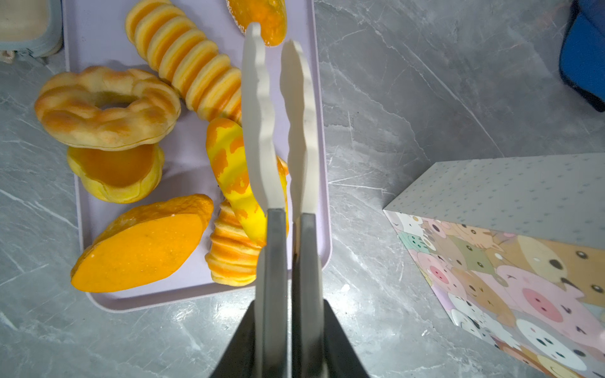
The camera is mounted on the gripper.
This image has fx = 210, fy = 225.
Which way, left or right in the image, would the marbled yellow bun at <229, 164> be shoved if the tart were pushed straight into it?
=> right
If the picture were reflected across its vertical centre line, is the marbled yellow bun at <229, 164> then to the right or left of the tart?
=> left
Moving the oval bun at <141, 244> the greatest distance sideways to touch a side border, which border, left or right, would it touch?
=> right
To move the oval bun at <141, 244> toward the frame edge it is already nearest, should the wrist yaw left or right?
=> right
